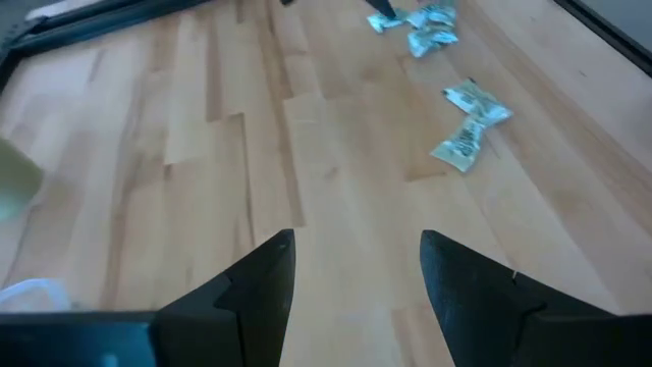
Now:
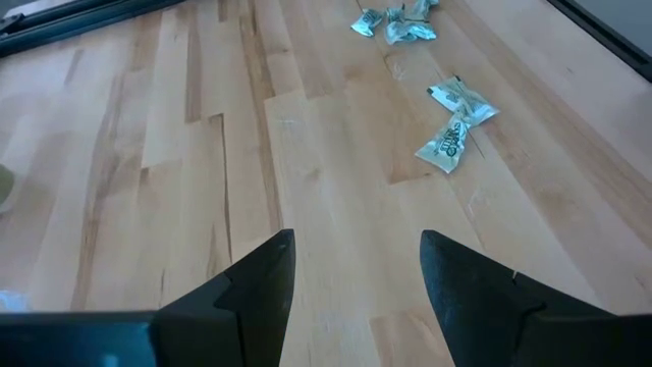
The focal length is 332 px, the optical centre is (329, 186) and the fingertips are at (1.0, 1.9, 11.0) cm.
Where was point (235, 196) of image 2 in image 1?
[258, 192]
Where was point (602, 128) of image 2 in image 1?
[612, 129]
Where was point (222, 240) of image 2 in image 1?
[245, 234]
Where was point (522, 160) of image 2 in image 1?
[535, 160]
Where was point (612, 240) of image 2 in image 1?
[623, 237]
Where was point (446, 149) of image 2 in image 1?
[462, 148]
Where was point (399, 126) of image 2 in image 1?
[416, 127]
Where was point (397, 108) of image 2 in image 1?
[413, 109]
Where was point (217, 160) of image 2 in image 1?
[238, 158]
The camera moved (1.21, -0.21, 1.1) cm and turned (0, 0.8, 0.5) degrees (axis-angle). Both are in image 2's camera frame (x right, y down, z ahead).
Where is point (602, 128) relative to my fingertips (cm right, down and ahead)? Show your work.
Same point in image 1: (612, 129)
Lens distortion: small
Corrected for the turn = (612, 129) rotated by (0, -0.8, -0.5) degrees = (604, 127)
Parallax in x = 604 - 602 = 2 px, too small to triangulate
Depth by eye ≈ 25.1 cm
Right of the camera ≈ 21.0 cm
Down from the camera ≈ -4.4 cm
Offset = (right, down, depth) - fingertips = (21.0, -4.4, 25.1) - (1.0, 1.9, 11.0) = (20.0, -6.3, 14.1) cm
Would the fingertips close on that exact spot? no
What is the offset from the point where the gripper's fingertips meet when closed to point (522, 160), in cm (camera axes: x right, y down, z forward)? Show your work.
Same point in image 1: (535, 160)
Lens distortion: small
Corrected for the turn = (535, 160) rotated by (0, -0.8, -0.5) degrees = (528, 158)
Parallax in x = 528 - 522 = 6 px, too small to triangulate
Depth by eye ≈ 24.9 cm
Right of the camera ≈ 14.7 cm
Down from the camera ≈ -2.0 cm
Offset = (right, down, depth) - fingertips = (14.7, -2.0, 24.9) - (1.0, 1.9, 11.0) = (13.7, -3.9, 13.9) cm
Would the fingertips close on that exact spot? no
